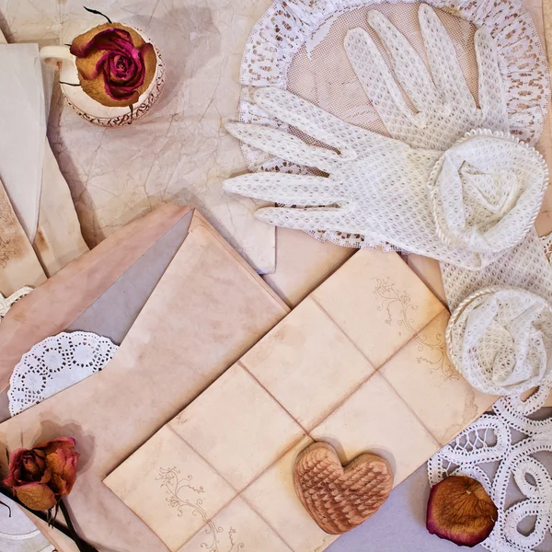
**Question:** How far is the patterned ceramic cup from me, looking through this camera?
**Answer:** 59.8 cm

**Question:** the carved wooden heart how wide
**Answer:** 6.6 cm

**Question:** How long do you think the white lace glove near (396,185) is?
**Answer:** 22.5 cm

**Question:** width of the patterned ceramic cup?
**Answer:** 7.0 cm

